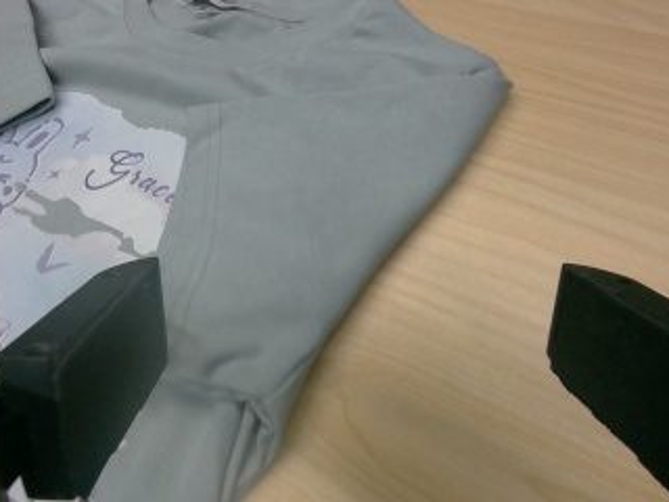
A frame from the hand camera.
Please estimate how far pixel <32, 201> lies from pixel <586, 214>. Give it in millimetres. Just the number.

264

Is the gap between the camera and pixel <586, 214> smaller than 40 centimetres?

Yep

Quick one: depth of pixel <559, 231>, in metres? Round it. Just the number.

0.19

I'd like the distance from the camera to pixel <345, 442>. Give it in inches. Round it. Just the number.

6

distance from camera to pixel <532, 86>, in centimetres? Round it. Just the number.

23

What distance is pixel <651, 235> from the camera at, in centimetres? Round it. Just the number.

19

